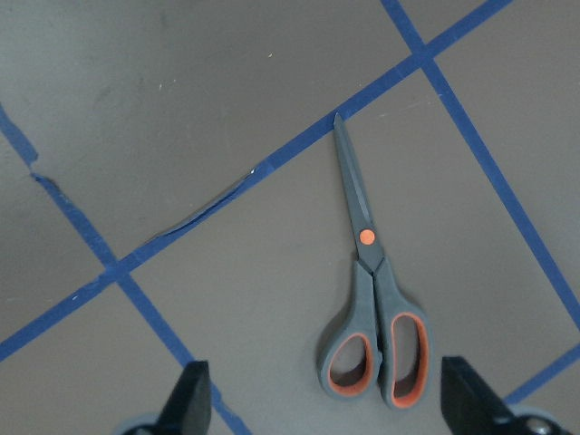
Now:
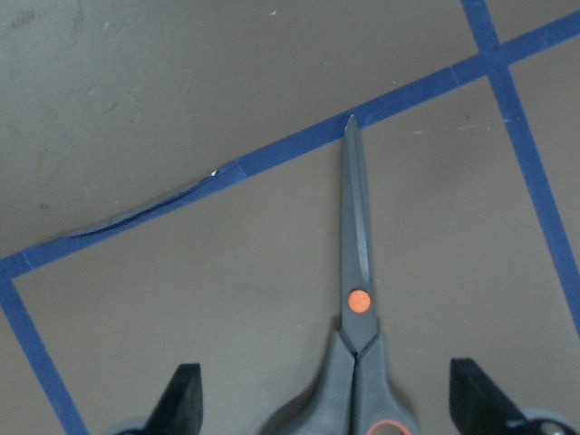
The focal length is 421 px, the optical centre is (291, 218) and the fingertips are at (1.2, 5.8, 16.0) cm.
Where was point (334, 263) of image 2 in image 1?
[345, 215]
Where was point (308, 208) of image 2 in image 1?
[320, 182]
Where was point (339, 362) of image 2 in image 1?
[362, 280]
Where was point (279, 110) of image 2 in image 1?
[287, 119]
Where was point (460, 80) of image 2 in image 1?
[403, 74]
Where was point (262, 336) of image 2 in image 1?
[306, 276]
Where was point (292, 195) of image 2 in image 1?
[307, 175]
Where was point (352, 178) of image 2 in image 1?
[346, 155]
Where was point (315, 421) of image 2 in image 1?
[355, 323]
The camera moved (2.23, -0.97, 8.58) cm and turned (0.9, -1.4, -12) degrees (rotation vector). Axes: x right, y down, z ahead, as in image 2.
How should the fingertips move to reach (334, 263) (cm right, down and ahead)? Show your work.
Match in image 1: (345, 215)
Lens distortion: small
Without the rotation = (345, 215) rotated by (-0.9, 1.4, 12) degrees = (354, 234)
Disparity in y = 234 - 263 = -29 px
Pixels from centre = 234 - 218 = 16 px
Depth = (focal length * move down - pixels from centre * move ahead) / disparity = (421 * (-0.97) - 16 * 8.58) / (-29) = (-408.37 - 137.28) / (-29) = -545.65 / (-29) = 18.8 cm
Right of the camera = (x - centre x) * depth / focal length = (334 - 291) * 18.8 / 421 = 1.9 cm
Down from the camera = (y - centre y) * depth / focal length = (263 - 218) * 18.8 / 421 = 2.0 cm
Offset = (right, down, depth) - fingertips = (1.9, 2.0, 18.8) - (1.2, 5.8, 16.0) = (0.7, -3.8, 2.8) cm
Between the fingers? no
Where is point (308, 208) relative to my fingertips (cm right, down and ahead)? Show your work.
Match in image 1: (320, 182)
Lens distortion: small
Without the rotation = (320, 182) rotated by (-0.9, 1.4, 12) degrees = (336, 196)
Disparity in x = 336 - 308 = 28 px
Pixels from centre = 336 - 291 = 45 px
Depth = (focal length * move right - pixels from centre * move ahead) / disparity = (421 * 2.23 - 45 * 8.58) / 28 = (938.83 - 386.1) / 28 = 552.73 / 28 = 19.7 cm
Right of the camera = (x - centre x) * depth / focal length = (308 - 291) * 19.7 / 421 = 0.8 cm
Down from the camera = (y - centre y) * depth / focal length = (208 - 218) * 19.7 / 421 = -0.5 cm
Offset = (right, down, depth) - fingertips = (0.8, -0.5, 19.7) - (1.2, 5.8, 16.0) = (-0.4, -6.3, 3.7) cm
Between the fingers? no
